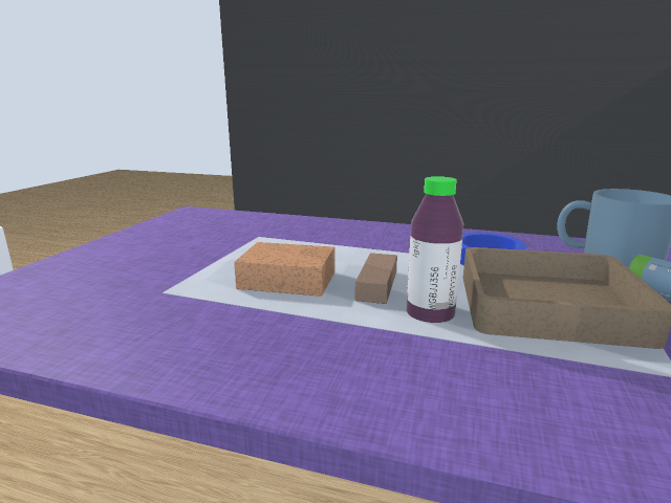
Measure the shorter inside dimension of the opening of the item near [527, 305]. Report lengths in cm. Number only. 14.3
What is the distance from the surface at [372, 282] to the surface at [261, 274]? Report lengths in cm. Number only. 13.0
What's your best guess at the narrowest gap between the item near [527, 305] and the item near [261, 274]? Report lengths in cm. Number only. 16.2
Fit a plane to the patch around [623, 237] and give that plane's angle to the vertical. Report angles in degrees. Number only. 1
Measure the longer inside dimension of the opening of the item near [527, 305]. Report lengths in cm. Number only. 16.0
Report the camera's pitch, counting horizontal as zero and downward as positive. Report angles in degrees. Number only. 19
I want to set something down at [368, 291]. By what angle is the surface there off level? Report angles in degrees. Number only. 90
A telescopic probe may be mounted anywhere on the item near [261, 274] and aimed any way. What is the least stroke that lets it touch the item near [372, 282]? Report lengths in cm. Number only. 3.9
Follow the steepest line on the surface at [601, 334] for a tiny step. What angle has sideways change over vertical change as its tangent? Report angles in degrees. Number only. 0
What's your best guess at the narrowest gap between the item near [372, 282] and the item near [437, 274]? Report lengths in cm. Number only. 2.3
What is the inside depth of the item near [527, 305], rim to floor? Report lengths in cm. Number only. 3.1
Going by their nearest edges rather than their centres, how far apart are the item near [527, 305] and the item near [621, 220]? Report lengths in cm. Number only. 3.9
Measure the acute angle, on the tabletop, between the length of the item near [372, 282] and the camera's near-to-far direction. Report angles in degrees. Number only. 14
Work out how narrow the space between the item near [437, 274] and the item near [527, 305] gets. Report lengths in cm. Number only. 1.6
